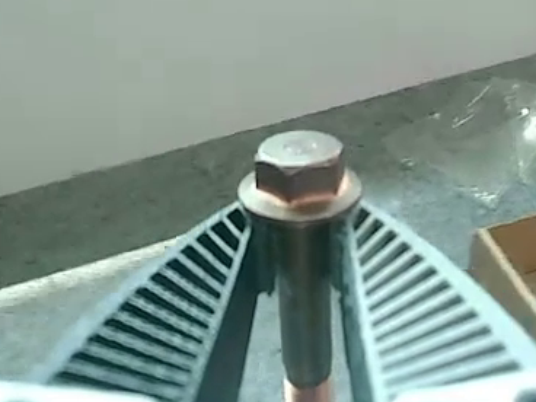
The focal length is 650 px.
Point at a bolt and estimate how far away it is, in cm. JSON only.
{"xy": [299, 163], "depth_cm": 11.6}
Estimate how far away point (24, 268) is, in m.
0.43
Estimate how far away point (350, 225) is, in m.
0.12
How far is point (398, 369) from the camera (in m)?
0.09
